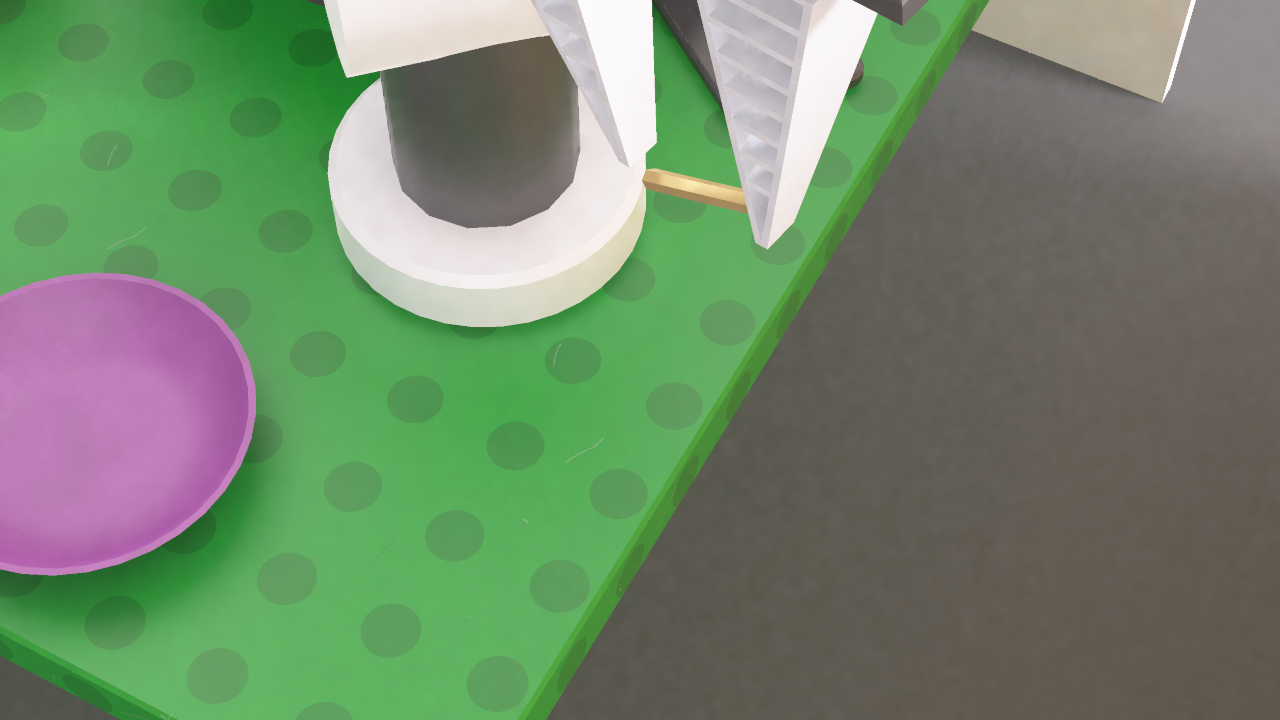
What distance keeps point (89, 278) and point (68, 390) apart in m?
0.05

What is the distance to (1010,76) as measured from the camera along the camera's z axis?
6.081ft

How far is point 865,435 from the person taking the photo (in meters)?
1.66

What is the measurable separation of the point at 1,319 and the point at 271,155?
145 mm

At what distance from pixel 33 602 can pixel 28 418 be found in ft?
0.28

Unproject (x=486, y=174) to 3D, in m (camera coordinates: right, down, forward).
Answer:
(-0.062, -0.075, 0.906)

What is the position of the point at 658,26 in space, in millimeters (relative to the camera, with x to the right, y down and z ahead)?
(9, -155, 1045)

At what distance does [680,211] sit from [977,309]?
0.78 meters

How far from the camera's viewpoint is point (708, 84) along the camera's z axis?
1017mm

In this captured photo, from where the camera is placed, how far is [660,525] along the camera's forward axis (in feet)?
3.01

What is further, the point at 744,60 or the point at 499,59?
the point at 499,59

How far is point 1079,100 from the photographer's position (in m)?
1.84

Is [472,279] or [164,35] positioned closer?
[472,279]

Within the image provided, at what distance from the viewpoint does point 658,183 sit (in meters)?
0.53

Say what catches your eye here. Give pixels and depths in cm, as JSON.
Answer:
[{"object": "bowl", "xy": [113, 419], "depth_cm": 91.8}]

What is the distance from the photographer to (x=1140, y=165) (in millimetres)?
1800

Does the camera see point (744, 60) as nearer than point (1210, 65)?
Yes

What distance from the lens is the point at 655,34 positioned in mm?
1042
